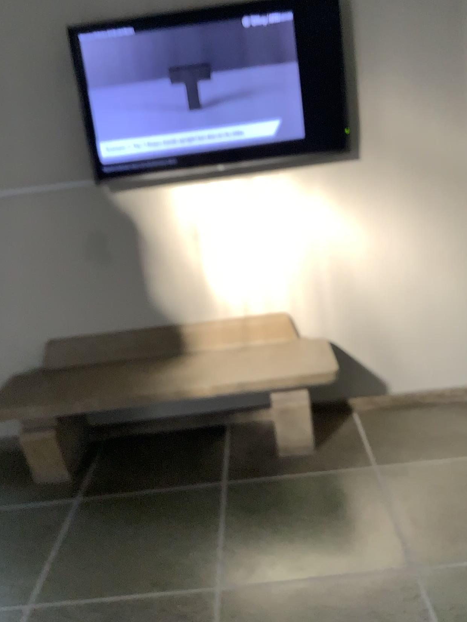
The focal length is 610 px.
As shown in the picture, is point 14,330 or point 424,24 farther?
point 14,330

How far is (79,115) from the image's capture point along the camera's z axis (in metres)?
3.01

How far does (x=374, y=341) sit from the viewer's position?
10.9 feet

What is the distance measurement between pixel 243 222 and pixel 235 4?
103 centimetres

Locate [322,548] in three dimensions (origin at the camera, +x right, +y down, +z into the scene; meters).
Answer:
(0.34, 0.89, 2.31)

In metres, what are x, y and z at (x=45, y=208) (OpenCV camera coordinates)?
(-0.97, -0.53, 3.16)

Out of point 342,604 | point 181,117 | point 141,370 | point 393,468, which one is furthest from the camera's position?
point 141,370

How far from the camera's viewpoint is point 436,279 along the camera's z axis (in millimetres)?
3210

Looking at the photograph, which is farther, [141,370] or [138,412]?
[141,370]

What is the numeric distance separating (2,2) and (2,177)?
825 millimetres

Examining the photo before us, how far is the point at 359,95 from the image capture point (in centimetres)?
296

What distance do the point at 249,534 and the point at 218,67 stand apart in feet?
6.84

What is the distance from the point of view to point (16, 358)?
3.38 metres

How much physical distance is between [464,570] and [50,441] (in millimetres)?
2097

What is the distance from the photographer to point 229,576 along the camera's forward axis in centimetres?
223

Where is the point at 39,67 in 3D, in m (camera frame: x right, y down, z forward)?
(-0.94, -1.19, 2.96)

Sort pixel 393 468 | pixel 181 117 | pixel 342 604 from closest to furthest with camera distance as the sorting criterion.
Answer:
pixel 342 604, pixel 393 468, pixel 181 117

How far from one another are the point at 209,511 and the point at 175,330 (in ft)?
3.37

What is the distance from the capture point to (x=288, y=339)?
3262 mm

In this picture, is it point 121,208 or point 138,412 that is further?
point 121,208

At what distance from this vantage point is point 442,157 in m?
3.03

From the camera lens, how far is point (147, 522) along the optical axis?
8.60 feet

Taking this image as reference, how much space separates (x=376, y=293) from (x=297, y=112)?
3.37ft
